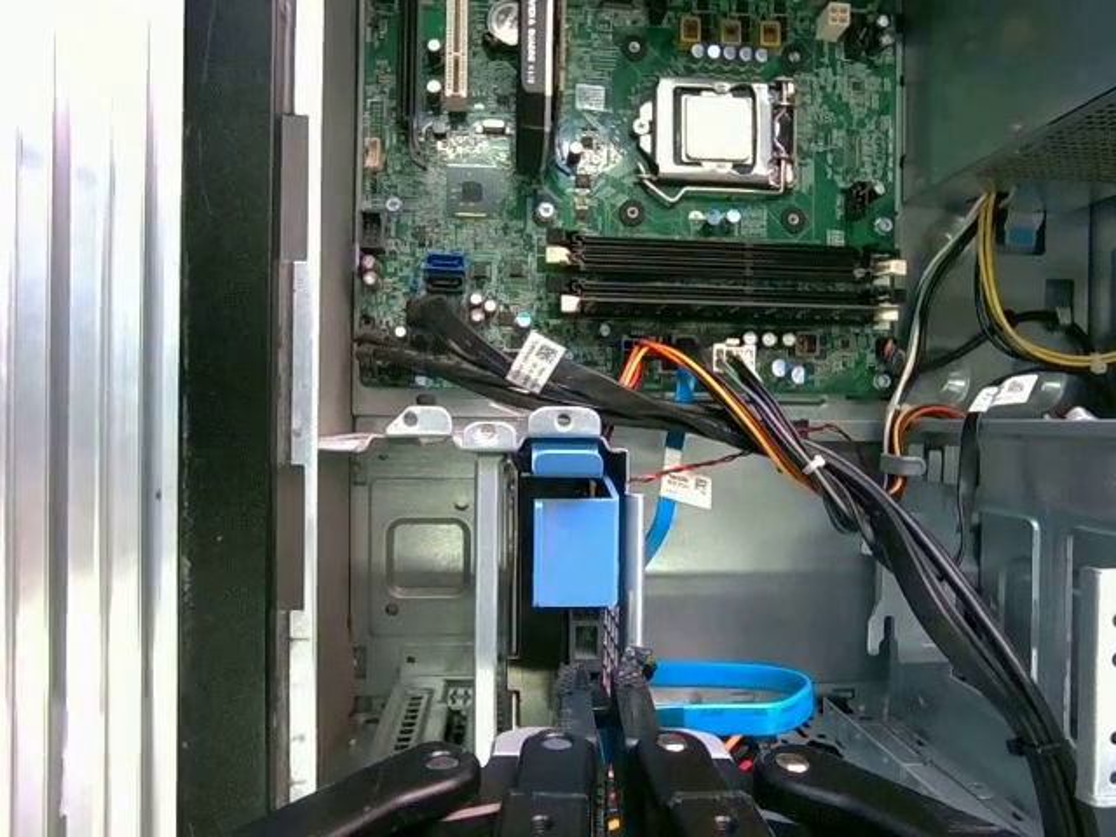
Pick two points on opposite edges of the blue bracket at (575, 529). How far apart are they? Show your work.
Actual span ~ 4.0 cm
Edges: (574, 441), (577, 605)
Apparent span = sqrt((577 - 574)**2 + (605 - 441)**2) = 164 px
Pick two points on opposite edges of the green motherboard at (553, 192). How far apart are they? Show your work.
Actual span ~ 24.4 cm
Edges: (360, 189), (895, 199)
Apparent span = sqrt((895 - 360)**2 + (199 - 189)**2) = 535 px
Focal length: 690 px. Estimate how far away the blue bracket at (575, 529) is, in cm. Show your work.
Depth = focal length * actual span / apparent span = 690 * 4.0 / 164 = 16.8 cm
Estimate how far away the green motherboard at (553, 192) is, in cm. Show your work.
Depth = focal length * actual span / apparent span = 690 * 24.4 / 535 = 31.5 cm
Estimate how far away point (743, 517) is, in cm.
33.3
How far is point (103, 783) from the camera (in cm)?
31.0
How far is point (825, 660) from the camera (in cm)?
33.7
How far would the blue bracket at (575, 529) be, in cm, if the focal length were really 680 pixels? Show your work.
Depth = focal length * actual span / apparent span = 680 * 4.0 / 164 = 16.6 cm
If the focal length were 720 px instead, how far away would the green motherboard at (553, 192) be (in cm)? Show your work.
Depth = focal length * actual span / apparent span = 720 * 24.4 / 535 = 32.8 cm
